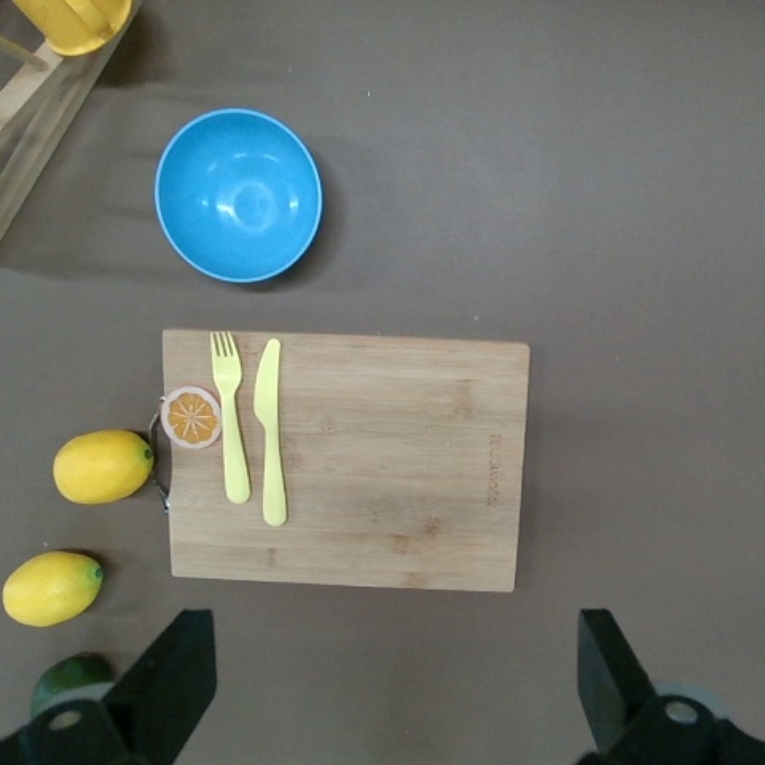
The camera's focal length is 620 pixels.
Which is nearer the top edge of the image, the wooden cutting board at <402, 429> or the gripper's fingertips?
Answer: The wooden cutting board at <402, 429> is closer to the top edge than the gripper's fingertips.
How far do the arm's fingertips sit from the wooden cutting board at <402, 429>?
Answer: 400 mm, roughly.
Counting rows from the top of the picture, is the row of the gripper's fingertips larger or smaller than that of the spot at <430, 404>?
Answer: The row number is larger for the gripper's fingertips.
